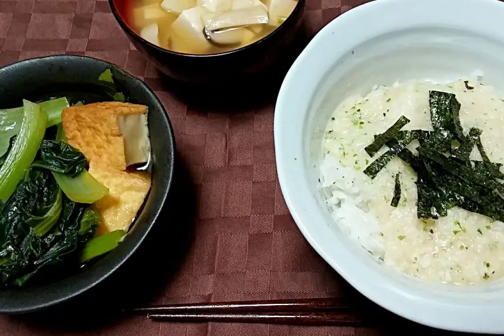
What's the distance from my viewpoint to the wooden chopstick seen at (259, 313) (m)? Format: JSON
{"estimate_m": 0.393}
